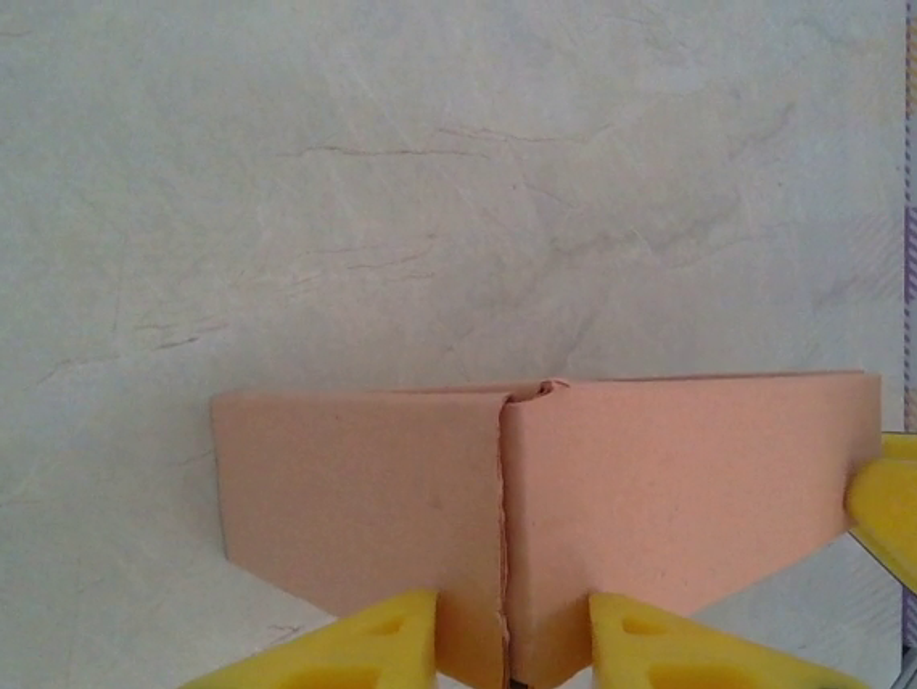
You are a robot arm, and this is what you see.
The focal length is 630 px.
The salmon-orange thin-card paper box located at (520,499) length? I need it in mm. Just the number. 151
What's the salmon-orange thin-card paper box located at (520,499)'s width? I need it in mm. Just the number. 42
